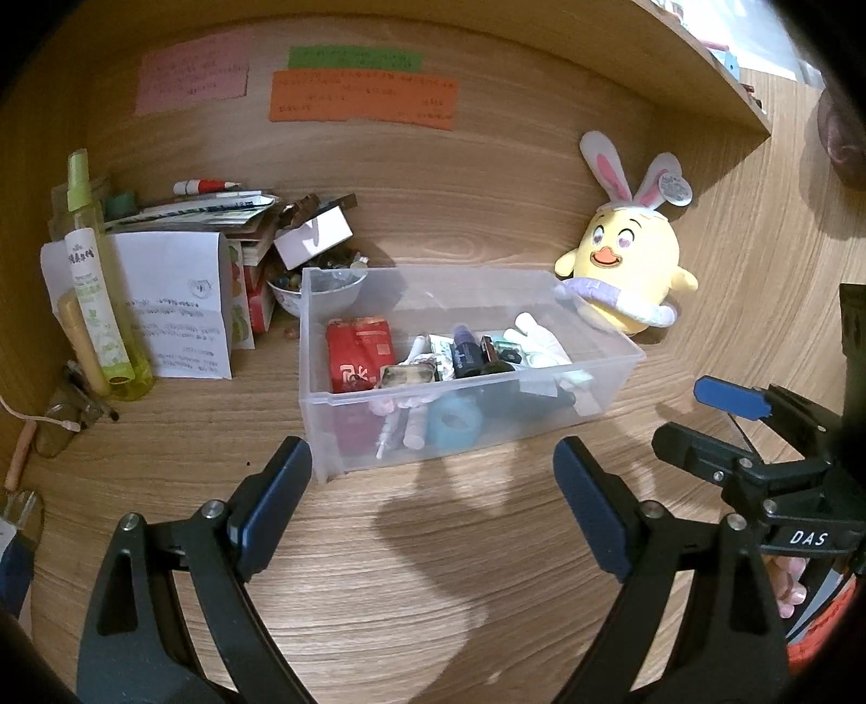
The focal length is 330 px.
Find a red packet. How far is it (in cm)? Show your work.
Pixel: (359, 345)
Edge pixels: (330, 357), (393, 350)
Size in pixels = √((393 − 330)² + (357 − 350)²) = 63 px
Actual size ≈ 5.4 cm
Depth = focal length × actual size / size in pixels = 330 × 5.4 / 63 = 28.3 cm
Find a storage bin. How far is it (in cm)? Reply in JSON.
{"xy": [491, 409], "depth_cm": 20.5}
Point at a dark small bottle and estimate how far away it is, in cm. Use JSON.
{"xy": [467, 358], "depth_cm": 27.8}
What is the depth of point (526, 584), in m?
0.154
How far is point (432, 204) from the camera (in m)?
0.377
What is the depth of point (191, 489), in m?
0.166
